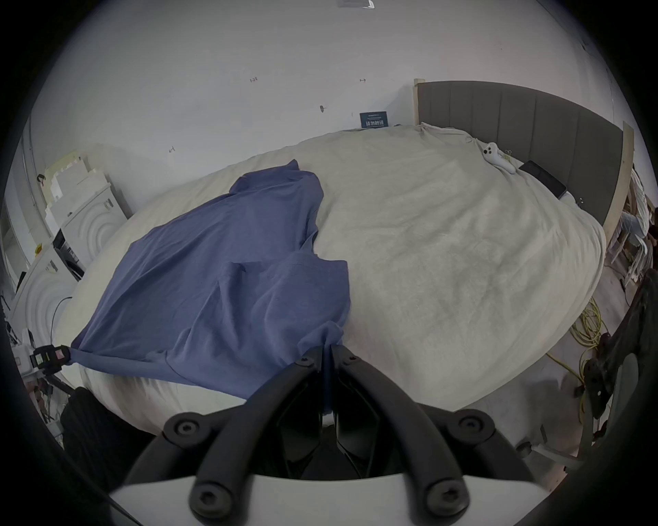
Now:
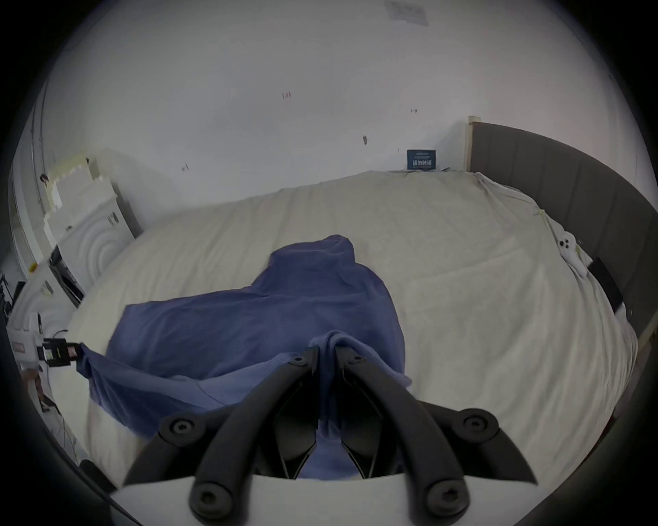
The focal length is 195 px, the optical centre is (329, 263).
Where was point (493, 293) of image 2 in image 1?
[400, 171]
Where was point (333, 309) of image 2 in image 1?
[279, 188]
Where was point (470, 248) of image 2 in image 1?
[388, 156]
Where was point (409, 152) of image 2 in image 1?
[362, 115]
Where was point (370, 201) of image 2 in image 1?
[320, 147]
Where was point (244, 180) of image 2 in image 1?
[222, 153]
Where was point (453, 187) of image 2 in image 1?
[394, 133]
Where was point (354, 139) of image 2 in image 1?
[312, 108]
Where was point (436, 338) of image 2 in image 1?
[346, 190]
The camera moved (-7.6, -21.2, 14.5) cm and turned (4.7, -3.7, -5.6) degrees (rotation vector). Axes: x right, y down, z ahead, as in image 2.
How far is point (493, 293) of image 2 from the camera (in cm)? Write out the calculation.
In image 1: (400, 171)
Lens distortion: too large to triangulate
Depth ≈ 25.7 cm
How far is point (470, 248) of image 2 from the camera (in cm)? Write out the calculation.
In image 1: (388, 156)
Lens distortion: too large to triangulate
Depth ≈ 34.8 cm
